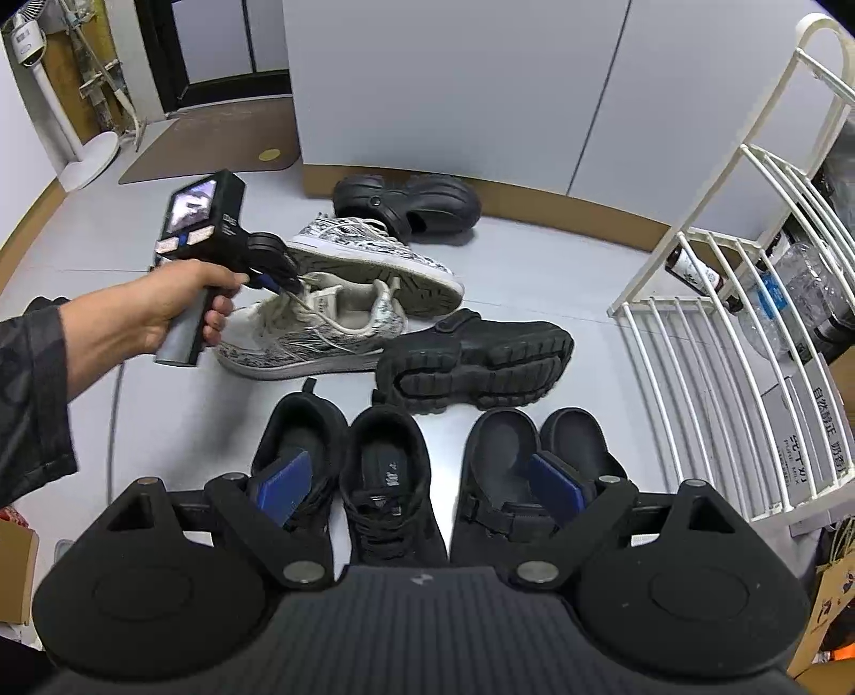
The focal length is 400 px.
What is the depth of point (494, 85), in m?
0.481
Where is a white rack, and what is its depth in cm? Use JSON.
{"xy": [714, 382], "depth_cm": 59.2}
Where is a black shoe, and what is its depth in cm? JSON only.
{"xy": [387, 464], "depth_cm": 46.5}
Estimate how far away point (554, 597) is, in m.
0.051
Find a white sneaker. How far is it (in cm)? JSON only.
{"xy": [357, 249], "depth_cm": 54.4}
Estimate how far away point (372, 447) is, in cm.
45.9
